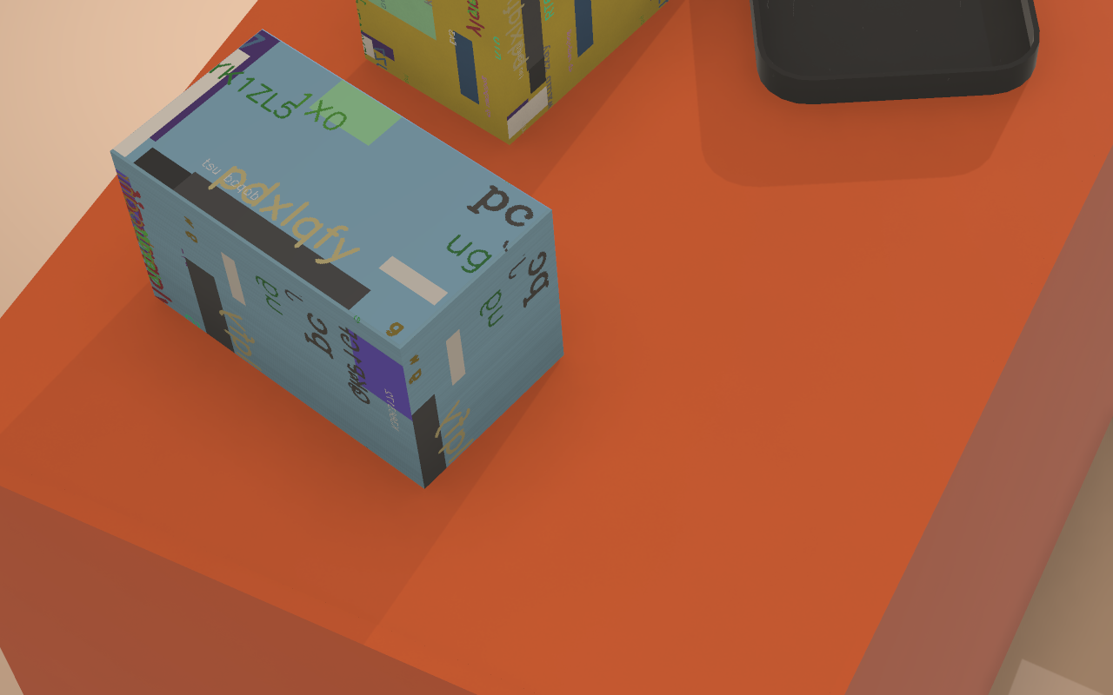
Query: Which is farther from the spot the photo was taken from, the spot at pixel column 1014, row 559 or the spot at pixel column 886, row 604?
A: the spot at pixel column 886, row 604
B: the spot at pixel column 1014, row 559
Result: B
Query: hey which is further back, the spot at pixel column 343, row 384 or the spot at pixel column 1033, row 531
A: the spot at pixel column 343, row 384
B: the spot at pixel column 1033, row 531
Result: B
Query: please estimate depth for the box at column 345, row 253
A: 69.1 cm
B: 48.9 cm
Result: A
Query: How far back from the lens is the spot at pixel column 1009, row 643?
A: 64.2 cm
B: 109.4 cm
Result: B
